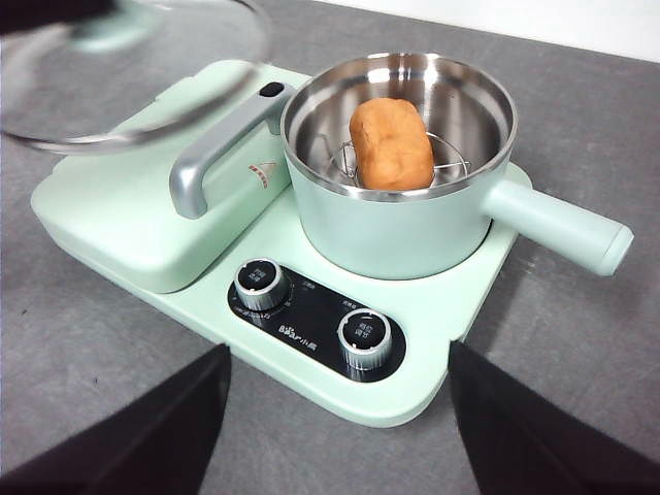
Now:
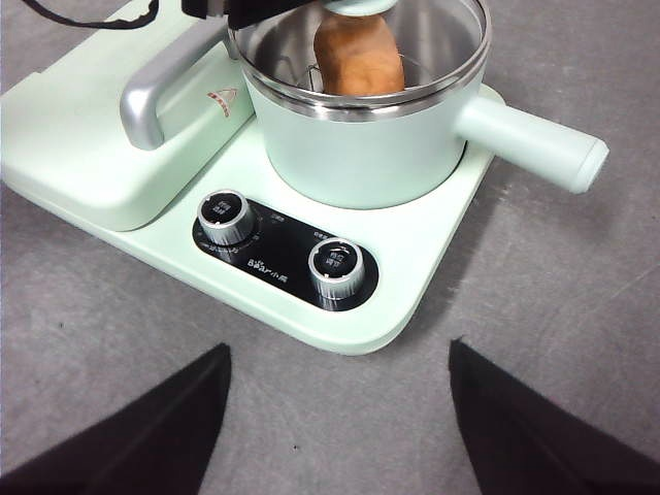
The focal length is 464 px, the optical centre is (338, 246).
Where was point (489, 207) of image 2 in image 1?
[515, 280]
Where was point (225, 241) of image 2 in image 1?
[258, 307]
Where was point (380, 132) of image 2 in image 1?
[410, 212]
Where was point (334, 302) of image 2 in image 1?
[362, 373]
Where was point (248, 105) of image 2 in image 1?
[285, 177]
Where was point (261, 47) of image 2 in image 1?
[301, 128]
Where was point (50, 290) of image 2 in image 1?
[87, 345]
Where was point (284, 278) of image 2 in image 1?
[313, 346]
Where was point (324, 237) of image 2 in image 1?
[353, 307]
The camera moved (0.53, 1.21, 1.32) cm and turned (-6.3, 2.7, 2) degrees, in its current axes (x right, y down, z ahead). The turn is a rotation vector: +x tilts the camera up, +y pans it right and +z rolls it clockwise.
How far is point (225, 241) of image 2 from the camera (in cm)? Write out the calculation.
Match in image 1: (258, 307)
Lens distortion: small
Without the rotation = (258, 307) rotated by (6.3, -2.7, -2) degrees = (237, 259)
Disparity in y = 259 - 241 = 18 px
Pixels from centre = 259 - 246 = 13 px
Depth = (focal length · move down - pixels from centre · move ahead) / disparity = (464 · 1.21 - 13 · 1.32) / 18 = (561.44 - 17.16) / 18 = 544.28 / 18 = 30.2 cm
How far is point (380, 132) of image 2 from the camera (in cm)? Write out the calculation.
Match in image 1: (410, 212)
Lens distortion: small
Without the rotation = (410, 212) rotated by (6.3, -2.7, -2) degrees = (386, 158)
Disparity in y = 158 - 132 = 26 px
Pixels from centre = 158 - 246 = -88 px
Depth = (focal length · move down - pixels from centre · move ahead) / disparity = (464 · 1.21 - (-88) · 1.32) / 26 = (561.44 - (-116.16)) / 26 = 677.6 / 26 = 26.1 cm
